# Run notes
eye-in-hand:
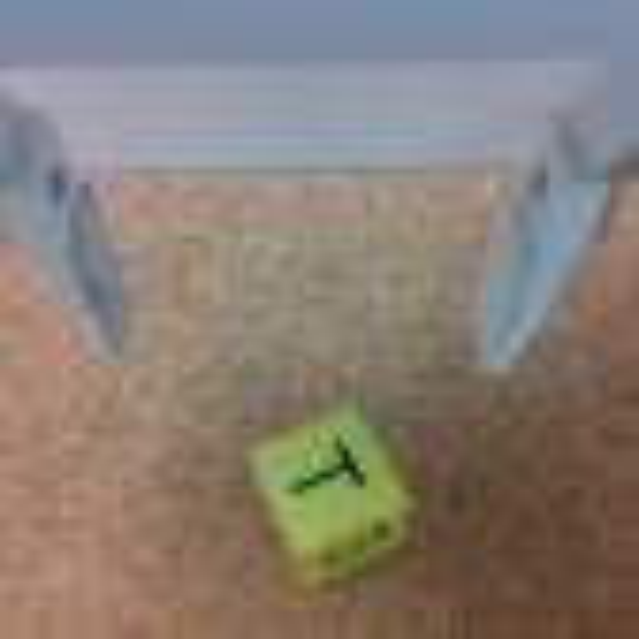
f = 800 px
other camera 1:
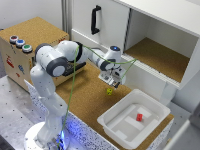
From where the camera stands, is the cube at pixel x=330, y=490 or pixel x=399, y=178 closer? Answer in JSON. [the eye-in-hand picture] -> {"value": "cube at pixel x=330, y=490"}
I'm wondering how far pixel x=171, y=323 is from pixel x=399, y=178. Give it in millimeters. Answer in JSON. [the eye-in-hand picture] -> {"value_mm": 109}
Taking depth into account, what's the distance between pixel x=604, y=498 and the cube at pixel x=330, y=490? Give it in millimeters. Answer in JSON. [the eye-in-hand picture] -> {"value_mm": 91}
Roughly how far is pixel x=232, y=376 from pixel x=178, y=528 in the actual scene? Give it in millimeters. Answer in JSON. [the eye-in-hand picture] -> {"value_mm": 54}
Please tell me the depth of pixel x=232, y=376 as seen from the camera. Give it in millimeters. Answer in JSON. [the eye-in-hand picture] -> {"value_mm": 274}
